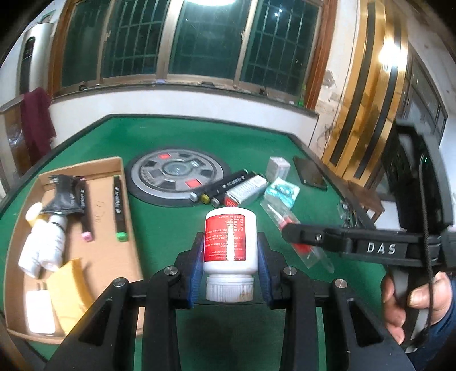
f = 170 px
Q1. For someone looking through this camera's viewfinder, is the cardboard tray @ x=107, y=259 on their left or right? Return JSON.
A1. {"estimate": "left"}

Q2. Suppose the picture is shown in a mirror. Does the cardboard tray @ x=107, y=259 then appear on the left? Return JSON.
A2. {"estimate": "no"}

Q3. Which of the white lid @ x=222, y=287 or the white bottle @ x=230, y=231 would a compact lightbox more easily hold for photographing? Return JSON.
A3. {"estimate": "the white lid"}

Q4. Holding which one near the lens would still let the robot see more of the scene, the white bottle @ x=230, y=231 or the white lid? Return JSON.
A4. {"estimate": "the white lid"}

